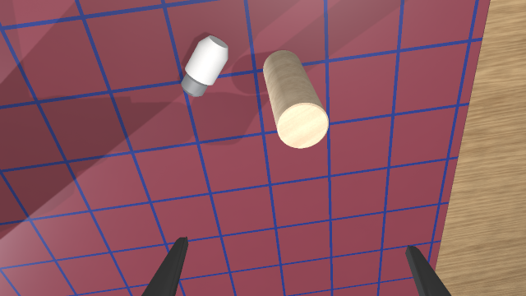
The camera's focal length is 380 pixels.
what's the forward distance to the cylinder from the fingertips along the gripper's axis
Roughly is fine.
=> 8 centimeters
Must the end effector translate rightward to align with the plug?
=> No
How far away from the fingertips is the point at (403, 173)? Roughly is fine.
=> 23 centimeters
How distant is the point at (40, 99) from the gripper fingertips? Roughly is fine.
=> 23 centimeters
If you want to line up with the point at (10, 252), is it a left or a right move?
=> Left
